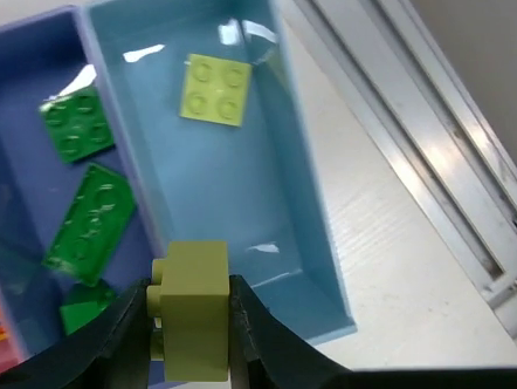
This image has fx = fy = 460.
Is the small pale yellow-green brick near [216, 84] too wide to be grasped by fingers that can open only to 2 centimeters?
yep

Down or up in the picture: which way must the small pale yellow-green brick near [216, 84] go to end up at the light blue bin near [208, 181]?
down

